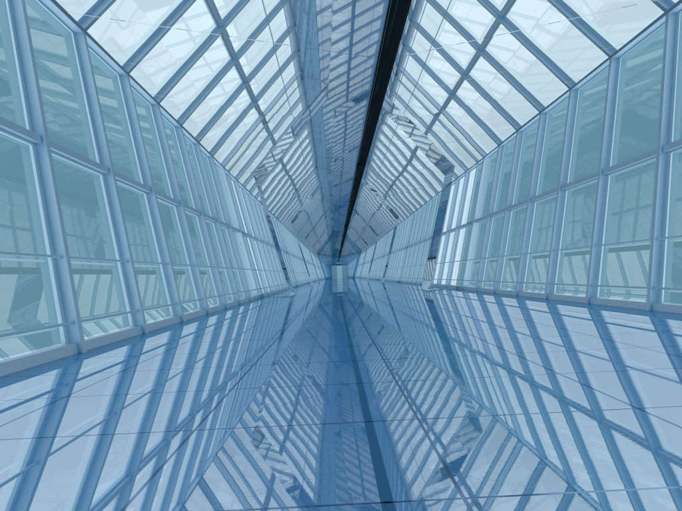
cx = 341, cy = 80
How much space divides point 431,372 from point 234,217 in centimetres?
1683

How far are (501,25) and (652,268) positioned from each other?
398cm

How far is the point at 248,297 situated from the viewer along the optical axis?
1703cm

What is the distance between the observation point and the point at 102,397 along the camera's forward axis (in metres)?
3.36

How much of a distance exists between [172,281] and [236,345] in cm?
440

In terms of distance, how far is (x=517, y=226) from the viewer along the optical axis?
30589mm

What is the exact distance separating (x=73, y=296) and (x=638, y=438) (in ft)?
17.7

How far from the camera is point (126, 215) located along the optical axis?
1030 inches

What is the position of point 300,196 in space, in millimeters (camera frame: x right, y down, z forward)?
(-1787, 5177, 25001)

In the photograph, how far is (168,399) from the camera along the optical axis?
3224 millimetres

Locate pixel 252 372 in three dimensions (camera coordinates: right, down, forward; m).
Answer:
(-0.63, 2.09, 4.01)

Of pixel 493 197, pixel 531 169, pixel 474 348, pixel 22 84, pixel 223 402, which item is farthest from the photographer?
pixel 531 169

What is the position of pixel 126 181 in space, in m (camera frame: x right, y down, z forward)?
(-3.39, 1.60, 8.91)

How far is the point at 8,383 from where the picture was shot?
4.01 m

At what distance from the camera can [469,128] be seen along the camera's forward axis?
573 inches

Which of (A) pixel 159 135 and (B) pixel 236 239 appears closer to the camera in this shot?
(A) pixel 159 135

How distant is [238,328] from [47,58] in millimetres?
34134

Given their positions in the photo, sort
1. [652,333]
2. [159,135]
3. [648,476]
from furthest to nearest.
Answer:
[159,135] > [652,333] > [648,476]

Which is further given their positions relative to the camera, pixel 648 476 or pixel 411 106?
pixel 411 106

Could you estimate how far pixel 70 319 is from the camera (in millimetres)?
5756

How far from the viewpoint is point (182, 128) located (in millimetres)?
14791

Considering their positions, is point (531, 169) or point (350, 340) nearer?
point (350, 340)

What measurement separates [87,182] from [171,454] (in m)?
29.9
